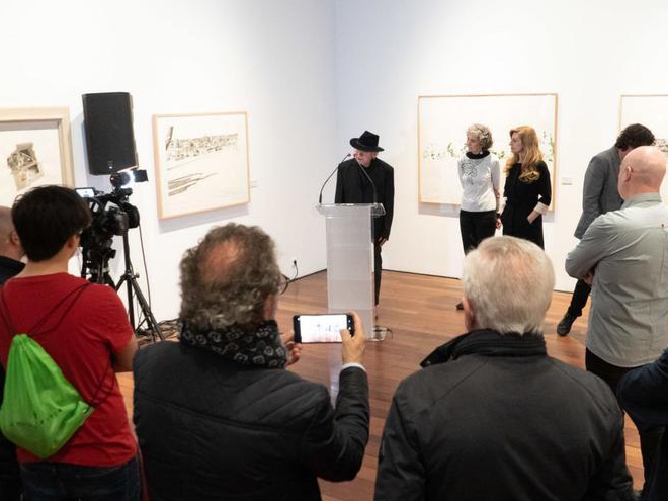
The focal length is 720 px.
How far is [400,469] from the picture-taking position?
1.56 metres

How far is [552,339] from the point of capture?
19.3ft

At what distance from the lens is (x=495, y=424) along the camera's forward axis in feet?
5.04

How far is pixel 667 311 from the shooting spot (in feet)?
10.2

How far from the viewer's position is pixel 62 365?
2073 mm

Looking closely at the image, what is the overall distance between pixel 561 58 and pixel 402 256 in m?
2.84

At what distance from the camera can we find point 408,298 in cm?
733

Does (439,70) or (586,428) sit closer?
(586,428)

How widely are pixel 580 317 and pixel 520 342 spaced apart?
207 inches

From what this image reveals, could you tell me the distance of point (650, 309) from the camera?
3.07m

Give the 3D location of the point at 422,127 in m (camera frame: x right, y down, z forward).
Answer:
(1.00, -1.39, 8.11)

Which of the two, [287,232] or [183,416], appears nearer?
[183,416]

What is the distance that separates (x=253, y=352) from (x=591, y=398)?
76 centimetres

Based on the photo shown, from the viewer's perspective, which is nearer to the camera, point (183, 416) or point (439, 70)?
point (183, 416)

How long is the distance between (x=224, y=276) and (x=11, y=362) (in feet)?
2.58

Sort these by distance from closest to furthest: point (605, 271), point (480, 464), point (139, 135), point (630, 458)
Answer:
point (480, 464) < point (605, 271) < point (630, 458) < point (139, 135)

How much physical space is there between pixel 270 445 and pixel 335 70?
758 cm

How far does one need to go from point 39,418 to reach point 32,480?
1.05 feet

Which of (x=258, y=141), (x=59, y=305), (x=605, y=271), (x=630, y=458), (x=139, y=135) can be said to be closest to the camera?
(x=59, y=305)

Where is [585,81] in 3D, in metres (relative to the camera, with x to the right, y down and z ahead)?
(2.46, -1.65, 7.04)

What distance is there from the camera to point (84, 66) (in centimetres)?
575

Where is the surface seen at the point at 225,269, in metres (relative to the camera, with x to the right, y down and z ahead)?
(-0.25, 0.04, 1.66)

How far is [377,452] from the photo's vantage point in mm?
3978
